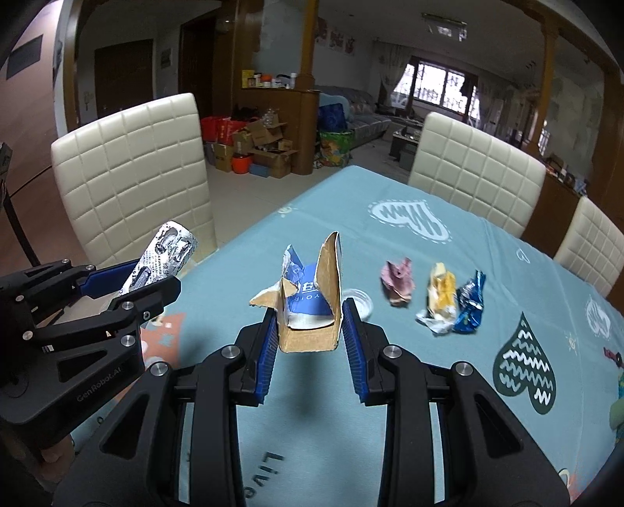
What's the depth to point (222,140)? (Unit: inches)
Around 84.4 inches.
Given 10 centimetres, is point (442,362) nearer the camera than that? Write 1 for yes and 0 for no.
0
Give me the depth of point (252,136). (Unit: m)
Around 2.054 metres.
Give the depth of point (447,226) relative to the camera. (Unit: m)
Around 0.421 metres.
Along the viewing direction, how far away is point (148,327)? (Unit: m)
Around 0.209 metres.
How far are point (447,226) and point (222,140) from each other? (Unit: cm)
Around 234.2 centimetres.
